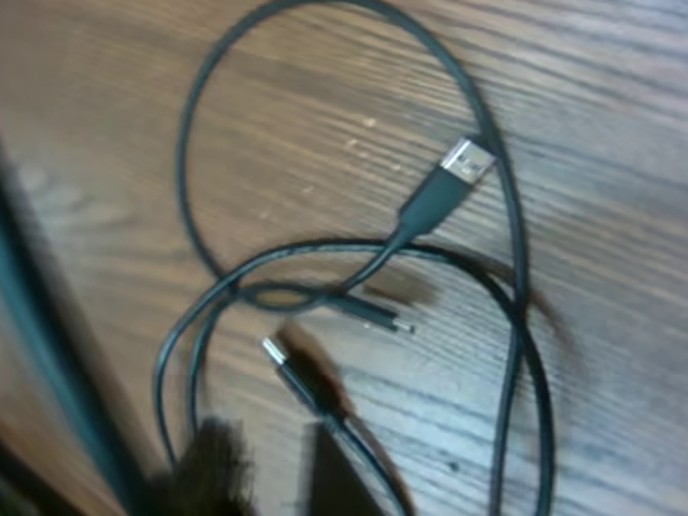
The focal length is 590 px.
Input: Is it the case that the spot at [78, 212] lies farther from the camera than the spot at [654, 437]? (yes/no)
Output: Yes.
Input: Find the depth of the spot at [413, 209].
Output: Approximately 0.213 meters.
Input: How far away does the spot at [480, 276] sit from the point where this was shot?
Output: Approximately 0.215 meters.
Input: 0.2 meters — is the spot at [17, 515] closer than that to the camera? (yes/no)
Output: No.
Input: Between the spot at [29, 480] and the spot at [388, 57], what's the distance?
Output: Approximately 0.349 meters.
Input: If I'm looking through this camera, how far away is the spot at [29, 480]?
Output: Approximately 0.370 meters.
